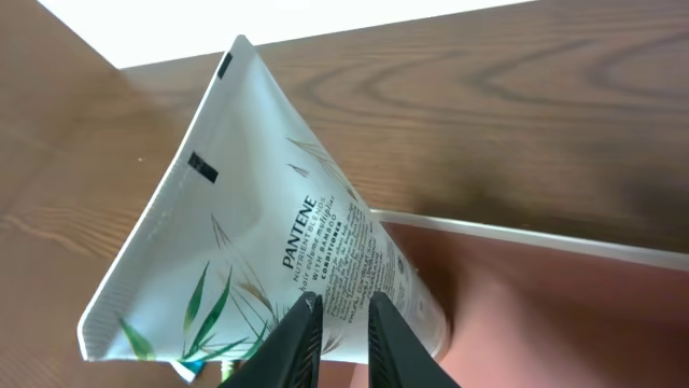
You're trying to reach the white tube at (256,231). Move left or right?
A) left
B) right

A

What is the distance between the camera and the white tube?
A) 0.141m
B) 0.088m

B

